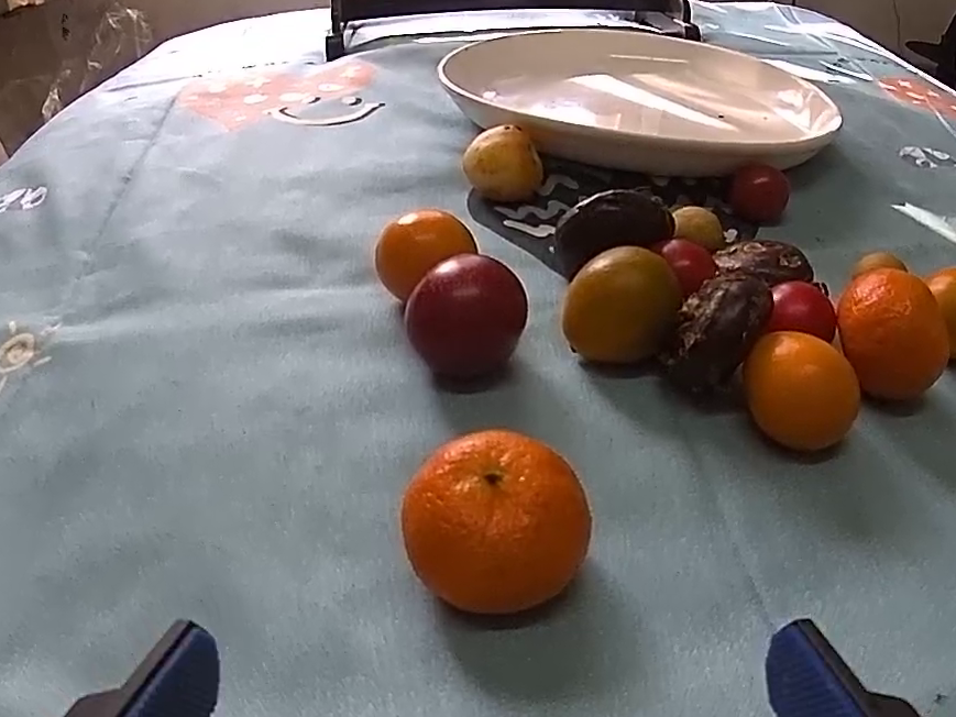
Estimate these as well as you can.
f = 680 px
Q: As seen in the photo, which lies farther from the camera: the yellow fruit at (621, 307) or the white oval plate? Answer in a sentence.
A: Of the yellow fruit at (621, 307) and the white oval plate, the more remote from the camera is the white oval plate.
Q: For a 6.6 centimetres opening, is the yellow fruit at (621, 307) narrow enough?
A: Yep.
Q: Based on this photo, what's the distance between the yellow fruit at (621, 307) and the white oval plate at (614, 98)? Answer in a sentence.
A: The yellow fruit at (621, 307) and the white oval plate at (614, 98) sit about 28.3 centimetres from each other.
